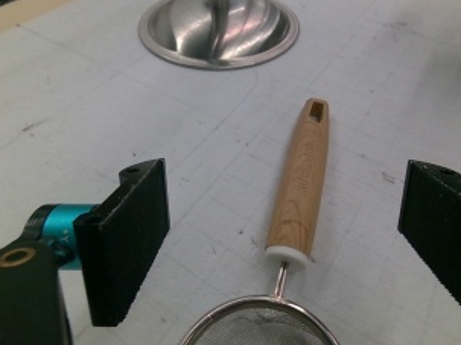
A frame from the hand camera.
width of the handle seen at (x=291, y=231)?
2.2 centimeters
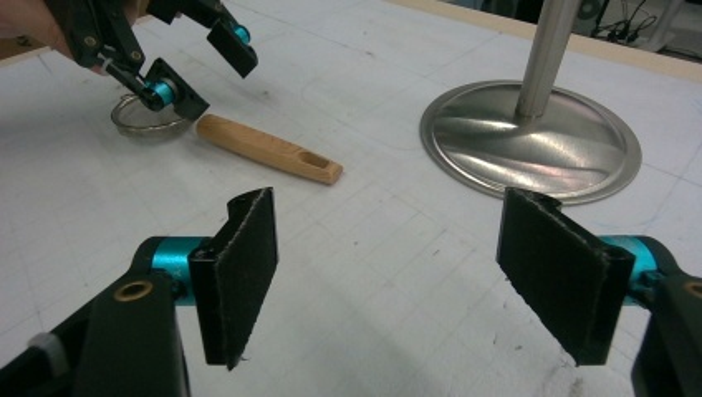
width of the wooden handle seen at (x=235, y=136)?
2.1 centimeters
